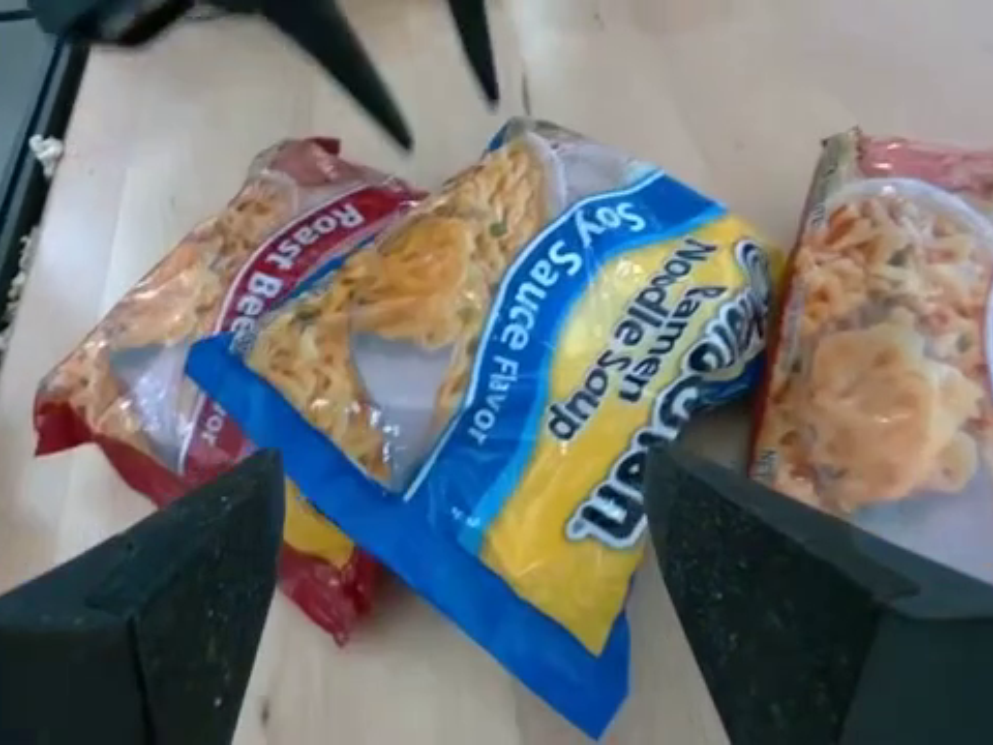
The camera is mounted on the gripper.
Q1. does the tool need to go right to center on the blue noodle packet at pixel 555,416
(yes/no)
A1. yes

Q2. I'd like the distance from the camera to the blue noodle packet at pixel 555,416. Report lengths in inches. Round it.
A2. around 6 in

